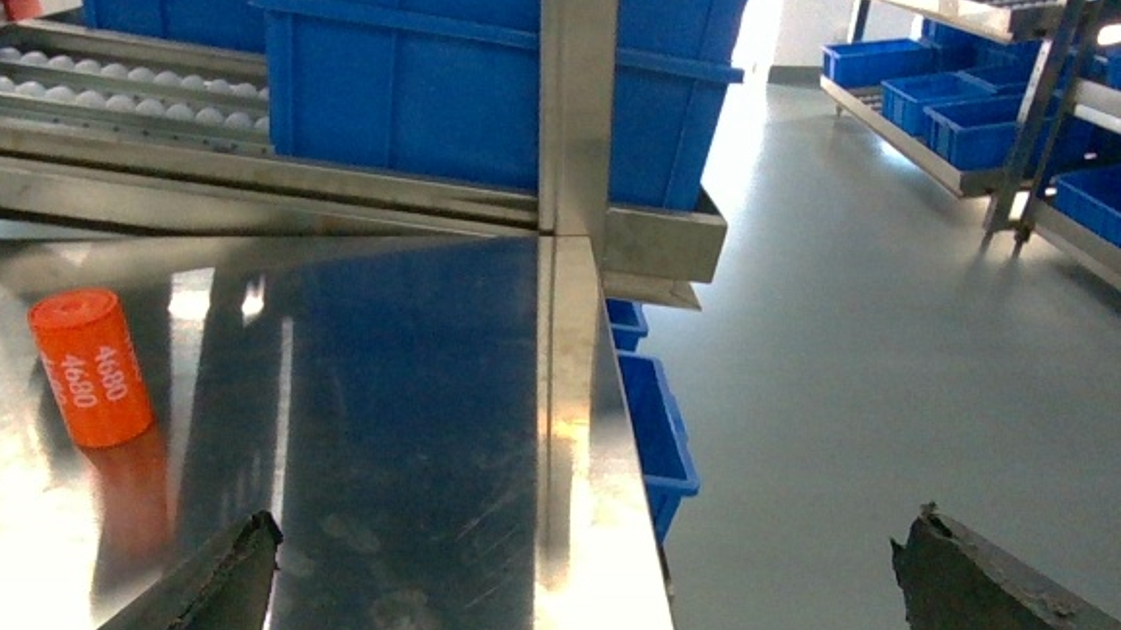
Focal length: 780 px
Q1. How long does the capacitor @ (90,369) measure from end to end? Use inches. Digits only.
A1. 3.7

